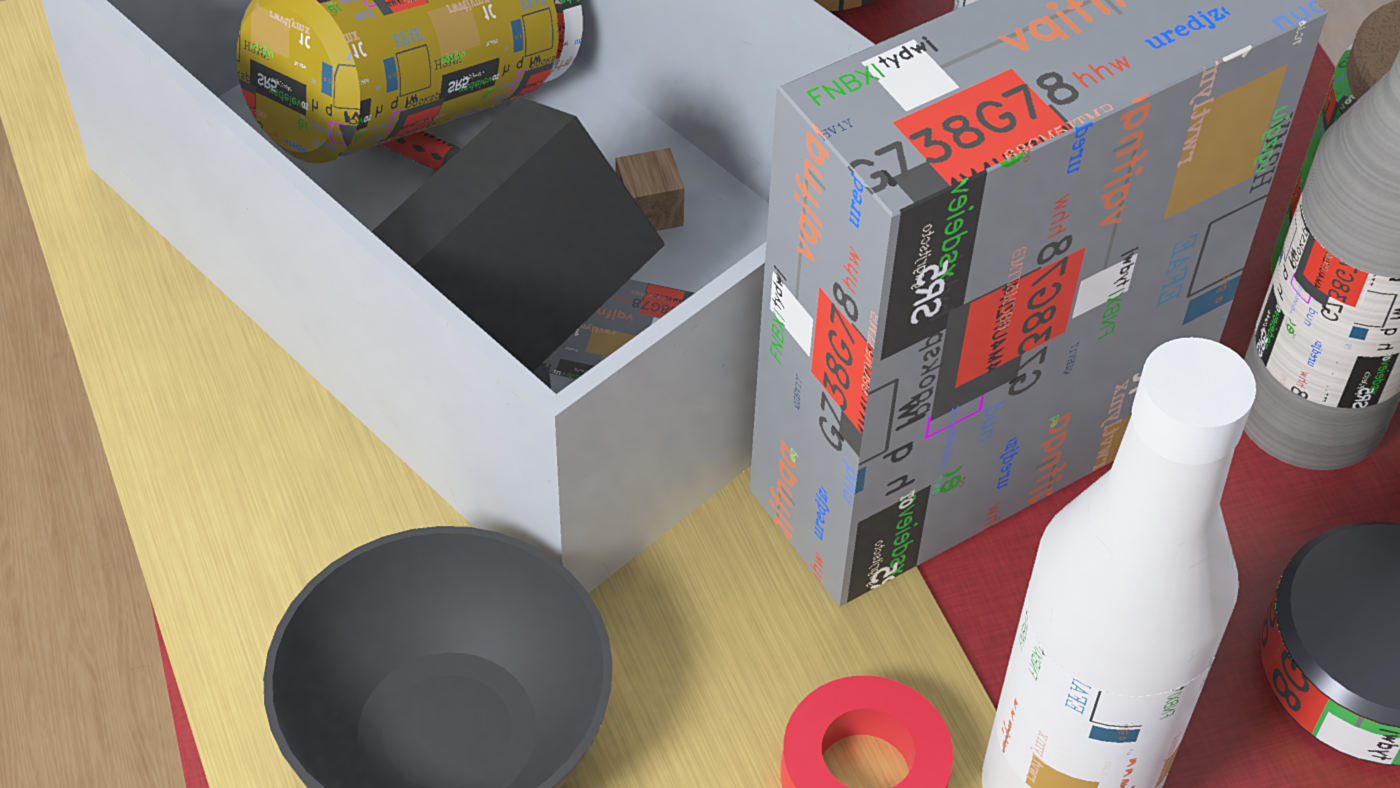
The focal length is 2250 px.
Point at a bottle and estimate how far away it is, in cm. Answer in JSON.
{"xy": [1129, 591], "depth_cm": 64.5}
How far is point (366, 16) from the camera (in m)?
0.86
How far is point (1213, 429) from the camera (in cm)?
59.2
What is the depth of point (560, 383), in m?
0.88
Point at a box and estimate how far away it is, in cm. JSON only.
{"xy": [524, 230], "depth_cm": 80.7}
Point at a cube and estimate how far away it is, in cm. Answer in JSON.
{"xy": [654, 186], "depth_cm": 91.4}
